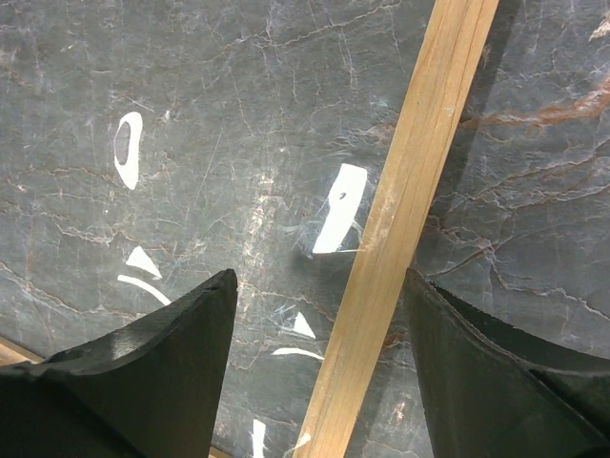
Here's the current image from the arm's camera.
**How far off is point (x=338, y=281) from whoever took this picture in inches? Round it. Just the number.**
7

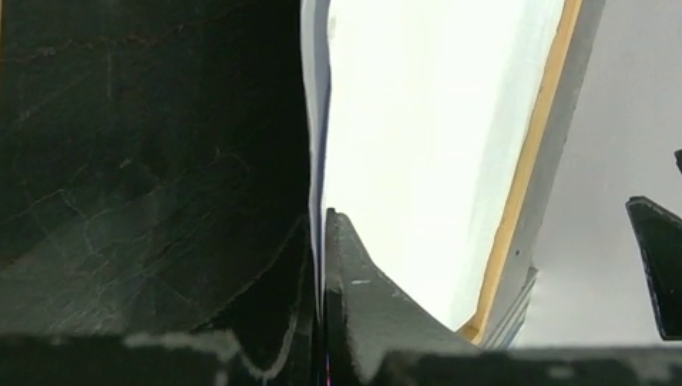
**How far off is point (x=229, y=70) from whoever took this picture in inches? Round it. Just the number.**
6

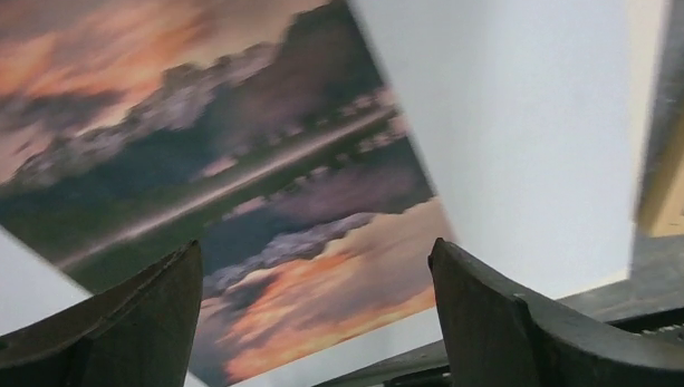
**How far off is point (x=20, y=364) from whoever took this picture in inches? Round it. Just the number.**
2

